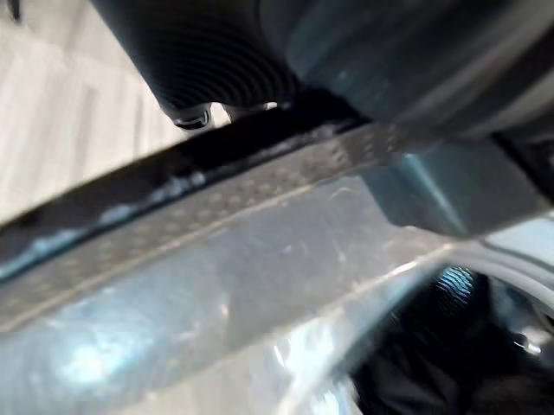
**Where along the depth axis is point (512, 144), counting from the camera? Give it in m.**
The camera is separated from point (512, 144) by 0.064 metres.

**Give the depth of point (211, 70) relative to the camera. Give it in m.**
The estimated depth of point (211, 70) from the camera is 0.065 metres.

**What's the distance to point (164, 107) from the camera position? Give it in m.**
Point (164, 107) has a depth from the camera of 0.085 metres.

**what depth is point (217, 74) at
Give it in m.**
The photo places point (217, 74) at a depth of 0.067 metres.

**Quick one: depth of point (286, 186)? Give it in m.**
In camera coordinates, point (286, 186) has a depth of 0.068 metres.

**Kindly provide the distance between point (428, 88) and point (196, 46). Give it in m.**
The segment joining point (428, 88) and point (196, 46) has a length of 0.051 metres.

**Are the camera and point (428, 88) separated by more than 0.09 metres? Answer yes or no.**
no

